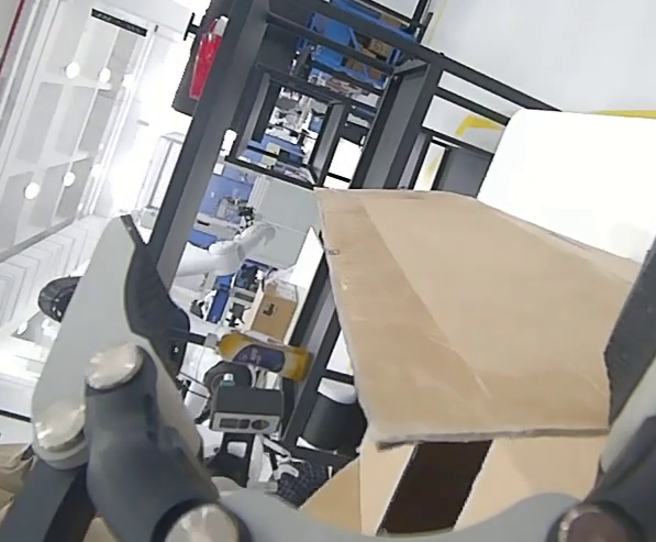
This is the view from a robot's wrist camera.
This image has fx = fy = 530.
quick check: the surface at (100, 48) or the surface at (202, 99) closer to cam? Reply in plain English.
That's the surface at (202, 99).

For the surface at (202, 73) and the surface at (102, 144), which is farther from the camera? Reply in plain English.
It's the surface at (102, 144).

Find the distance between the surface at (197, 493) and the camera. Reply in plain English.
7.6 cm.

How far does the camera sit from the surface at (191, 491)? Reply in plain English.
That's 7.6 cm.

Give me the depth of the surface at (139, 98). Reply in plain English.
Estimated at 534.4 cm.

